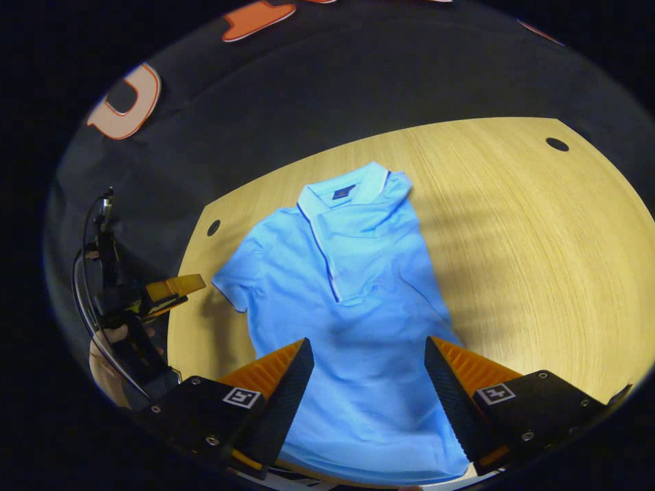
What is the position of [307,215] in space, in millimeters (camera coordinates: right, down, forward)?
(-36, -59, 378)

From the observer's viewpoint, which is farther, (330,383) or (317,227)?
(317,227)

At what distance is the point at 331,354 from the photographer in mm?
220

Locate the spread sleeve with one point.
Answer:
(232, 279)

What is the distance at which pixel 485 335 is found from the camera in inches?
6.31

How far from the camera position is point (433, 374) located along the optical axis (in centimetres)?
10.3

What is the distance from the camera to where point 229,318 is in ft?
1.152

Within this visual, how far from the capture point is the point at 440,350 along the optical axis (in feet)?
0.349

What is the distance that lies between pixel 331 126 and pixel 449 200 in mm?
314

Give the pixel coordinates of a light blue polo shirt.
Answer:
(341,301)

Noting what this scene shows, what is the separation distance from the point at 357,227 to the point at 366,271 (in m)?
0.074

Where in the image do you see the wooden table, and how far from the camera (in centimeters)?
(540, 260), 16.2 centimeters

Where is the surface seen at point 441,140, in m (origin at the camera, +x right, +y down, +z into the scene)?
(0.220, -0.247, 0.352)

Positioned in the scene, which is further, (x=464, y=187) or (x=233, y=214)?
(x=233, y=214)

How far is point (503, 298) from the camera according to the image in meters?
0.169

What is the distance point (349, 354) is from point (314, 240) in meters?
0.196

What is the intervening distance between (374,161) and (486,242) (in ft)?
0.940

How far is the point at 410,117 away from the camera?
37.5cm

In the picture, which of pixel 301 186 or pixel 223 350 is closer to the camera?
pixel 223 350

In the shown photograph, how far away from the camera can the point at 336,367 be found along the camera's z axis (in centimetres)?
20.9
